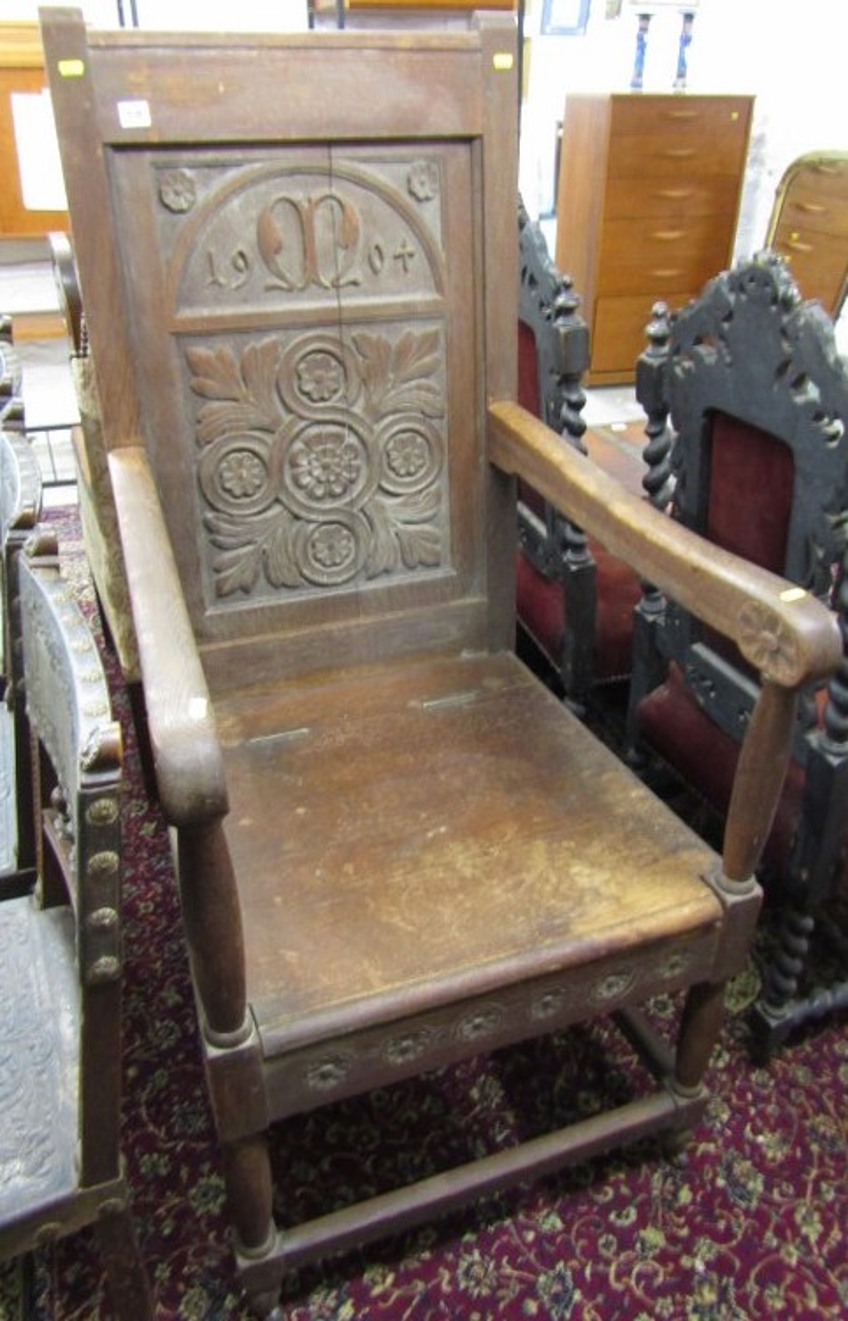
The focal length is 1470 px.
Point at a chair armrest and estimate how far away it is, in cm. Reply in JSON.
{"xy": [165, 651], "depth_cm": 130.7}
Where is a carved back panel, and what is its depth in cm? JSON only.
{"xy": [295, 334], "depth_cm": 169.0}
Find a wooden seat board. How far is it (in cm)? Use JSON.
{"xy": [439, 837], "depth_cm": 156.4}
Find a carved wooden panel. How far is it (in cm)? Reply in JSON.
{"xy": [309, 367], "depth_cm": 170.8}
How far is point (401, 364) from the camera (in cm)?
174.8
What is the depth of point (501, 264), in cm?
174.0
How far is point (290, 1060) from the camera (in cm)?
137.2
